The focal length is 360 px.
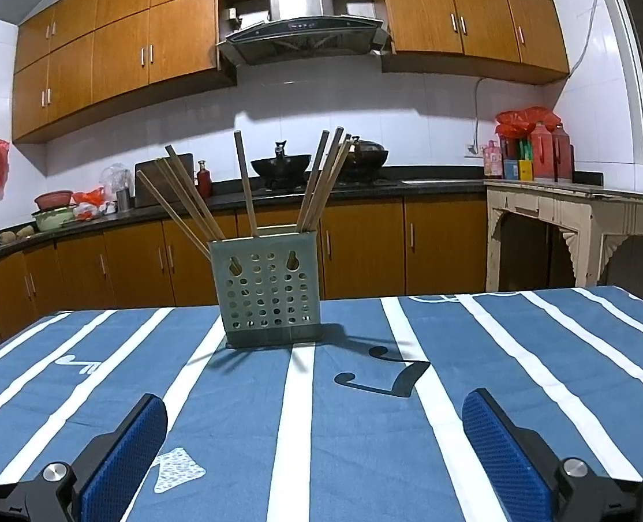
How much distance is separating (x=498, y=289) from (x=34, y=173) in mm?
3245

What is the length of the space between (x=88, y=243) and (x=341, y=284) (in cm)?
140.0

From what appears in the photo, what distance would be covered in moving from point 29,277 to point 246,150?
1490mm

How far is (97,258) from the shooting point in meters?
1.689

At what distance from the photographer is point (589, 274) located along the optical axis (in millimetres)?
804

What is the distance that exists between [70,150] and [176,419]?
2.734 metres

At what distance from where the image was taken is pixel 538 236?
1.594 meters

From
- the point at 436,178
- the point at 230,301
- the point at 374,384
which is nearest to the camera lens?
the point at 374,384

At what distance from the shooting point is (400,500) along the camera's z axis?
20.2 centimetres

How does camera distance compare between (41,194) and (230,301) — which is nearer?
(230,301)

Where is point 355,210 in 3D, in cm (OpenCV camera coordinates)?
(15.6, -23.2, 160.9)

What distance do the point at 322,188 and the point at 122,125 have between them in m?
2.360

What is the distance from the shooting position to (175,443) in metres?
0.270

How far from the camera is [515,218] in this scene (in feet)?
5.178

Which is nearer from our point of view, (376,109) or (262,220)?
(262,220)

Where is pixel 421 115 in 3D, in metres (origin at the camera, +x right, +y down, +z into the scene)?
(0.618, -0.921, 2.042)

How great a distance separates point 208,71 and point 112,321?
162.4 cm

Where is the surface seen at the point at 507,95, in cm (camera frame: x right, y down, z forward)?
(124.1, -113.9, 197.6)

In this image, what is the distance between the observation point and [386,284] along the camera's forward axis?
169.0cm

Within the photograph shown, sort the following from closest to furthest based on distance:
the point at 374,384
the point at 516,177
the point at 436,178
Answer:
the point at 374,384
the point at 516,177
the point at 436,178

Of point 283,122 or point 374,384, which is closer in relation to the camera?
point 374,384

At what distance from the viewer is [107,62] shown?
1.631m

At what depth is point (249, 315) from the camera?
0.453m
